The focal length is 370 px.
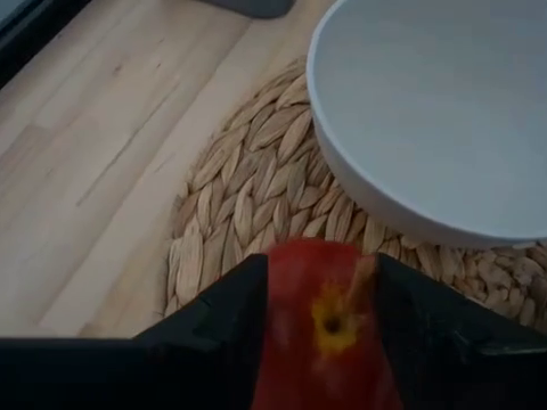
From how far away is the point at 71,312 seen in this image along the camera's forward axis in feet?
0.671

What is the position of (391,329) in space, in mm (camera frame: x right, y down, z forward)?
(29, 30, 88)

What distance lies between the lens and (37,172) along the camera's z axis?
0.242 m

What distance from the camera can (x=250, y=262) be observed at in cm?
9.7

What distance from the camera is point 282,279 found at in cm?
11.0

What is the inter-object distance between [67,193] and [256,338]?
197 mm

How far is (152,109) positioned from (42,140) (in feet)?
0.242

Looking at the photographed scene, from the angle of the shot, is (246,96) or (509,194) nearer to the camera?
(509,194)

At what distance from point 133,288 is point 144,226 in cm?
3.7

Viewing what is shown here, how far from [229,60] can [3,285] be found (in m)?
0.205

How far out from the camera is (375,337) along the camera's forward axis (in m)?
0.100

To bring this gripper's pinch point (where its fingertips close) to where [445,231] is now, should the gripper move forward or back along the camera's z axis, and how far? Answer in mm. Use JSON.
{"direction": "forward", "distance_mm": 26}

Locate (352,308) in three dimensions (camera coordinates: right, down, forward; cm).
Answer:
(2.2, 2.9, 10.2)

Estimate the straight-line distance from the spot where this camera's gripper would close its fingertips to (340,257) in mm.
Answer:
8

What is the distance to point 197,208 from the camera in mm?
218

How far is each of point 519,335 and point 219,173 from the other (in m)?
0.191

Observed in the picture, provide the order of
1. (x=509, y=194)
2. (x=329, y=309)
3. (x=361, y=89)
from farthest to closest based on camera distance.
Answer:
(x=361, y=89)
(x=509, y=194)
(x=329, y=309)

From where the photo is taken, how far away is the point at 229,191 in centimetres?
22.4

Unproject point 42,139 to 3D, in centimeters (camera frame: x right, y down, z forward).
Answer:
(-15.4, -4.4, 25.3)

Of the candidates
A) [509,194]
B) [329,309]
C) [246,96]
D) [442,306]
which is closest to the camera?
[442,306]

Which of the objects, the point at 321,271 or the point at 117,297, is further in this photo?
the point at 117,297

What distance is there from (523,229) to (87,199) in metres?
0.237

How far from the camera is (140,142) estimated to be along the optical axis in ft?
0.818

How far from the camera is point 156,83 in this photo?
0.270m

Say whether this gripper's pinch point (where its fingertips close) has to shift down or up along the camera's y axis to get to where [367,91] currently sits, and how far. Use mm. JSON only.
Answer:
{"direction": "up", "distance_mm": 84}

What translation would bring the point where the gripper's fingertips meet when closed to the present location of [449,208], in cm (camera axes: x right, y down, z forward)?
(7.6, -1.8, 7.8)
